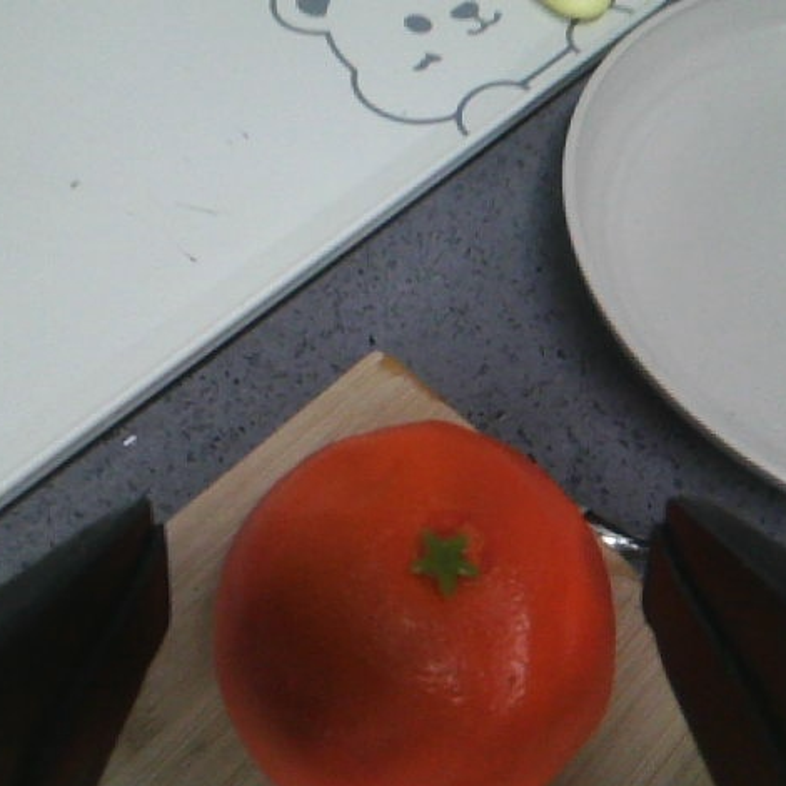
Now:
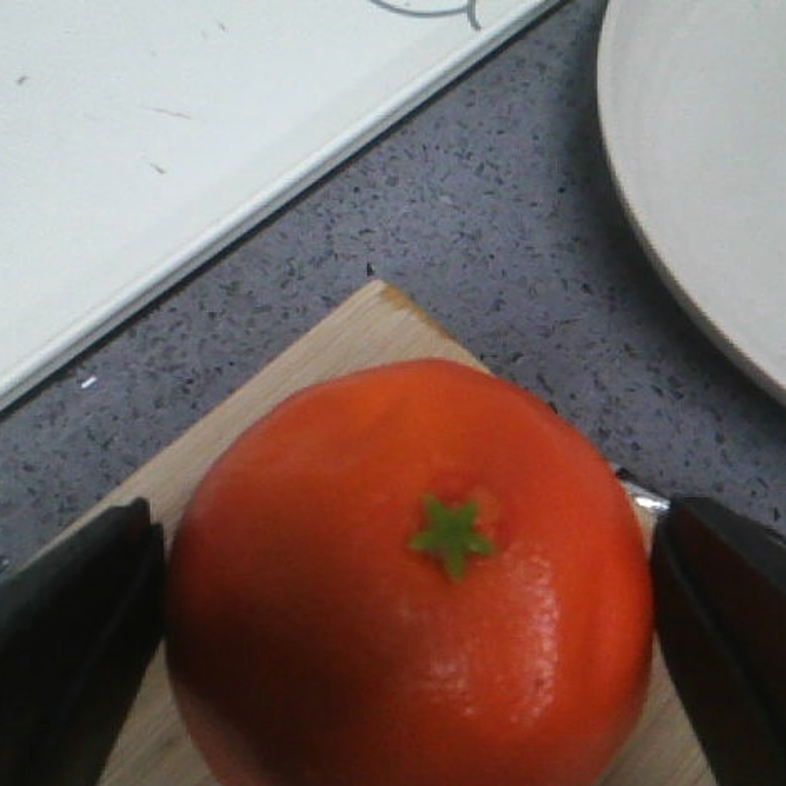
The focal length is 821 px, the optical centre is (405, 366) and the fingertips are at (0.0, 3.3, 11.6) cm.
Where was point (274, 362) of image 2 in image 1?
[289, 422]
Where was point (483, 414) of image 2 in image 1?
[471, 466]
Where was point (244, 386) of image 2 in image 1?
[264, 442]
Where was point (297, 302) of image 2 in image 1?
[309, 370]
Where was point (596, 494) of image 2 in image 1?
[565, 532]
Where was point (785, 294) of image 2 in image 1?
[733, 358]
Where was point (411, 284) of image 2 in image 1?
[408, 352]
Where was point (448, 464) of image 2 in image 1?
[442, 506]
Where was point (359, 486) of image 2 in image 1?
[371, 523]
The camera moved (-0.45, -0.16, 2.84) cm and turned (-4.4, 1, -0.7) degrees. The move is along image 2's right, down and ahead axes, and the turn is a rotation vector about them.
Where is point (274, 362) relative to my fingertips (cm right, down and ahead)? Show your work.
Same point in image 1: (289, 422)
Lens distortion: small
Corrected for the turn = (289, 422) rotated by (4.4, -1, 0.7) degrees = (274, 357)
Disparity in y = 357 - 362 = -5 px, too small to triangulate
Depth by eye ≈ 16.6 cm
Right of the camera = (x - centre x) * depth / focal length = (274 - 405) * 16.6 / 821 = -2.6 cm
Down from the camera = (y - centre y) * depth / focal length = (362 - 366) * 16.6 / 821 = -0.1 cm
From the fingertips = (right, down, depth) - fingertips = (-2.6, -0.1, 16.6) - (0.0, 3.3, 11.6) = (-2.6, -3.4, 5.0) cm
Is that point where the fingertips would close? no
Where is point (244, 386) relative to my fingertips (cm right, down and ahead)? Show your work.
Same point in image 1: (264, 442)
Lens distortion: small
Corrected for the turn = (264, 442) rotated by (4.4, -1, 0.7) degrees = (249, 377)
Disparity in y = 377 - 386 = -9 px, too small to triangulate
Depth by eye ≈ 16.4 cm
Right of the camera = (x - centre x) * depth / focal length = (244 - 405) * 16.4 / 821 = -3.2 cm
Down from the camera = (y - centre y) * depth / focal length = (386 - 366) * 16.4 / 821 = 0.4 cm
From the fingertips = (right, down, depth) - fingertips = (-3.2, 0.4, 16.4) - (0.0, 3.3, 11.6) = (-3.2, -2.9, 4.8) cm
Is that point where the fingertips would close? no
